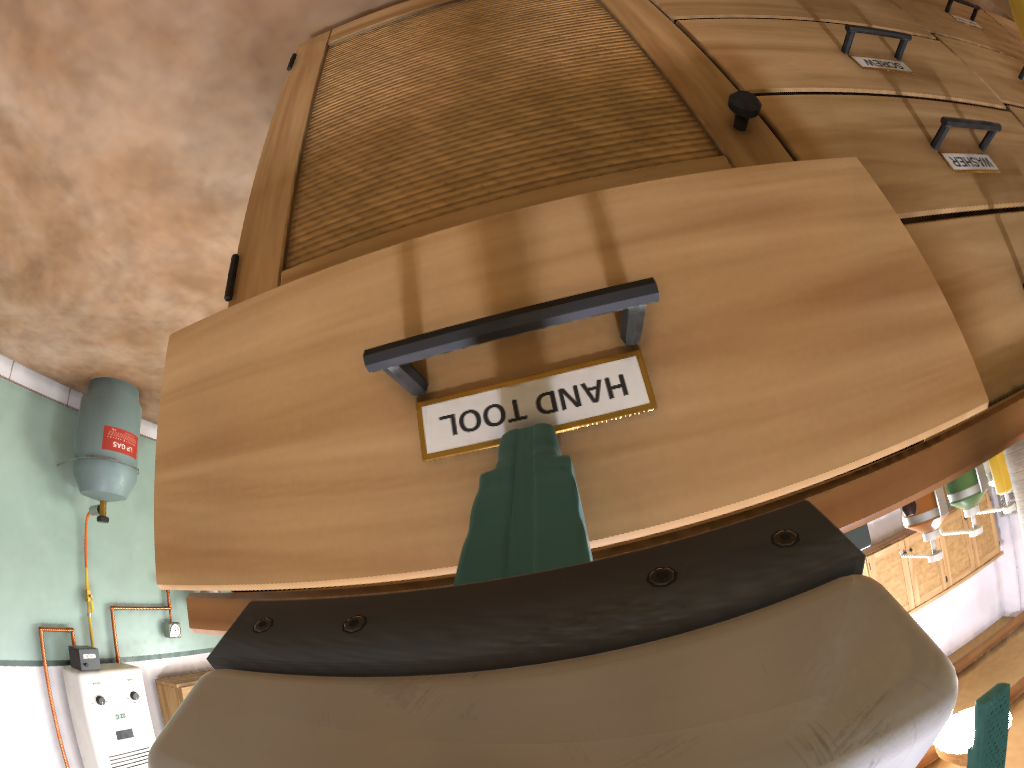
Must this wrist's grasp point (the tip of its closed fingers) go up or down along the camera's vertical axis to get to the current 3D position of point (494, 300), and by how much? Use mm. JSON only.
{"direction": "up", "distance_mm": 68}

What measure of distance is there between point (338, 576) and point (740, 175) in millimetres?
296

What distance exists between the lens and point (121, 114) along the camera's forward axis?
22.42 inches

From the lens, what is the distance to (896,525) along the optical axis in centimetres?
263.0

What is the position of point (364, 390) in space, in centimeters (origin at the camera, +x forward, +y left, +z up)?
(21.6, 7.2, -0.3)

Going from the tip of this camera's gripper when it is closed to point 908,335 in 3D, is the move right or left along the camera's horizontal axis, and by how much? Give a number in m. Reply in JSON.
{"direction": "right", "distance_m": 0.194}

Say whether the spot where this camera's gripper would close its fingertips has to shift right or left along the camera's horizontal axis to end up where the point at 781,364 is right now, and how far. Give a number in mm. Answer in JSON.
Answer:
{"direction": "right", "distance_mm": 113}

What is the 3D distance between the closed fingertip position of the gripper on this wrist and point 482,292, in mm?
86

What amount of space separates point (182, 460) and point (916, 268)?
444 millimetres

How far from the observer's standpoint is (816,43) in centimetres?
34.4

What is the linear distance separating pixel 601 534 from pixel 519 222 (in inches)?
6.33

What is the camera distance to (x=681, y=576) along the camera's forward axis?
6.0cm

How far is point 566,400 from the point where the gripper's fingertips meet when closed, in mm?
28

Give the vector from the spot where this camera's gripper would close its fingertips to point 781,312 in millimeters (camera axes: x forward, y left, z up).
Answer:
(7, -119, 62)

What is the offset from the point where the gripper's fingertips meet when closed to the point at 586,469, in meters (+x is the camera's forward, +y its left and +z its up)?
(0.001, -0.022, -0.007)

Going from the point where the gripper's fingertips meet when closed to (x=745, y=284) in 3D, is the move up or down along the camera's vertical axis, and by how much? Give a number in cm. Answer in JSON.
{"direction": "up", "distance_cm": 7.6}

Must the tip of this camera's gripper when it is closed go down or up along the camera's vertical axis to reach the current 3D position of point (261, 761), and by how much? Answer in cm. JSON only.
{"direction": "down", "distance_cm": 2.0}

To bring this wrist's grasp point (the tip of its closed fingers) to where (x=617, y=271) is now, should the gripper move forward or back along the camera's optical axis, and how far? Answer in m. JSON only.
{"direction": "forward", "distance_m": 0.029}

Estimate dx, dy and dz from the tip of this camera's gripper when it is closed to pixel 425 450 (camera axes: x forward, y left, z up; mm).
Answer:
(15, 47, -1)

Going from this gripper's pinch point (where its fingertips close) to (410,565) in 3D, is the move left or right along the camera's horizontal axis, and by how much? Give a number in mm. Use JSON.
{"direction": "left", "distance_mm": 52}
